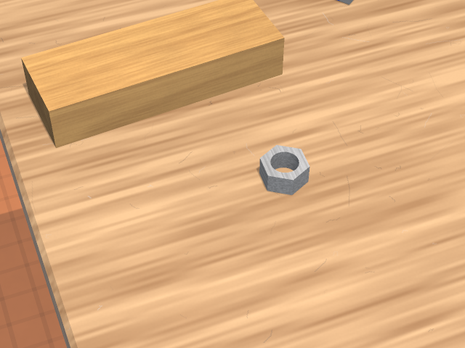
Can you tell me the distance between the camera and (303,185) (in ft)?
1.120

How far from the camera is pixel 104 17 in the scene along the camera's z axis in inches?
16.14

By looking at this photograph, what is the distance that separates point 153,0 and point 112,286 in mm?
158

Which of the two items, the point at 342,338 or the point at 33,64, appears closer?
the point at 342,338

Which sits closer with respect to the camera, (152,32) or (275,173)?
(275,173)

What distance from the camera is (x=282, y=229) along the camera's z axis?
32.8cm

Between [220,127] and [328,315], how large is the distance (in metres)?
0.095

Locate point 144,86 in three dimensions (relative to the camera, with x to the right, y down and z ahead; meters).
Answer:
(-0.033, -0.033, 0.354)

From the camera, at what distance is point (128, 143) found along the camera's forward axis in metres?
0.357

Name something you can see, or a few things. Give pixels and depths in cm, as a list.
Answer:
- block (152, 68): 35.7 cm

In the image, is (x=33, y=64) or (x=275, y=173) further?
(x=33, y=64)

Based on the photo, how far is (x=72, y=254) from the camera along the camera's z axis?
0.320 meters

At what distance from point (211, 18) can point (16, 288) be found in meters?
1.166

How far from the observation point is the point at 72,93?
0.347 meters

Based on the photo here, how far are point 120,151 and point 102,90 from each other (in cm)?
2.4

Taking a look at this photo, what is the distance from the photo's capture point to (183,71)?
358 mm

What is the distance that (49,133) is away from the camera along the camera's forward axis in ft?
1.177

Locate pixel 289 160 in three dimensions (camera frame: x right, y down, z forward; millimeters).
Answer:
(21, -5, 345)
